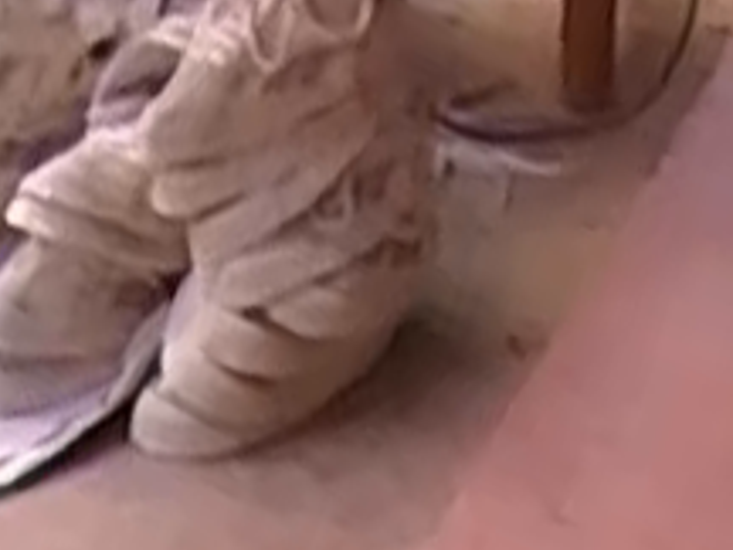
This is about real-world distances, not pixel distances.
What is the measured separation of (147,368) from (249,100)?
0.208 meters

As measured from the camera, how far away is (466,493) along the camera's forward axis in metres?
1.529

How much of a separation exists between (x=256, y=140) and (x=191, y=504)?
263 mm

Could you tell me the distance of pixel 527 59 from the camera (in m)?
2.127

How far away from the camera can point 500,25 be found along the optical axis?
7.072 feet

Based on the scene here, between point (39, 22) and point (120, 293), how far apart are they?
0.777 feet

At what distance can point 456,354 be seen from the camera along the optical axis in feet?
5.626

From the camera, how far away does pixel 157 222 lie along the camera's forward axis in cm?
163.0

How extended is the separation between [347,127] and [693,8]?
70.7 cm

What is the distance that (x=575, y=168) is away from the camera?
204.6 centimetres

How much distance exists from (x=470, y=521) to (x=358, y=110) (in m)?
0.336

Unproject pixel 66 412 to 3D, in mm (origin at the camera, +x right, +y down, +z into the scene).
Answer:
(-217, 99, 1615)

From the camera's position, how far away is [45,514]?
4.973ft

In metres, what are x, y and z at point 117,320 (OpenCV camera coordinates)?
(-0.187, 0.034, 1.677)

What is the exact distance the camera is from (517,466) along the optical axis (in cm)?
155.4

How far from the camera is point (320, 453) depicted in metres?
1.635

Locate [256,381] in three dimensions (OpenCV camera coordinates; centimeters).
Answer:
(-8.0, 7.7, 162.5)

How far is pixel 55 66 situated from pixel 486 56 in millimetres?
485
